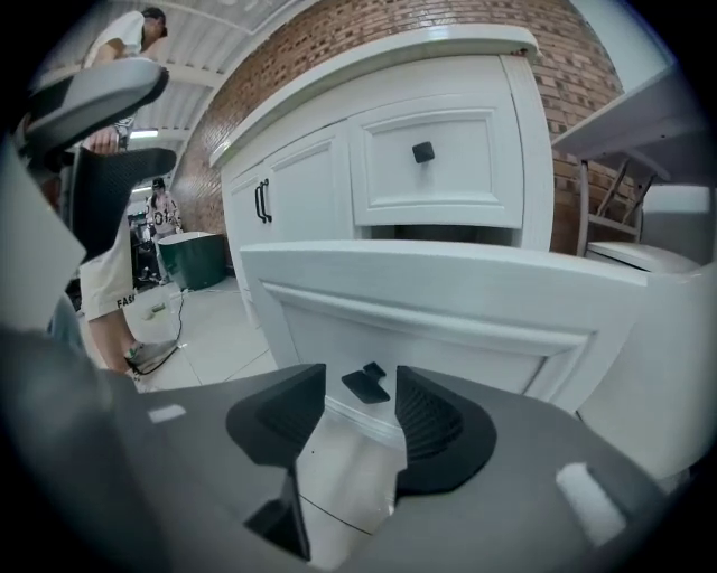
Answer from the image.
**Question:** Give an estimate of the distance between the spot at pixel <241, 269> and the small black knob located at <364, 385>. Report lengths in centimeters. No need to be exact.
**Answer:** Approximately 75 centimetres

**Question:** Work out how far the spot at pixel <393, 368> is from the camera's viewpoint. Report lengths in centimeters. No need to be exact.
**Answer:** Approximately 12 centimetres

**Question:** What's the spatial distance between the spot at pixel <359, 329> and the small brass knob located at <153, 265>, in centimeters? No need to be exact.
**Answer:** I don't see any small brass knob in this image.

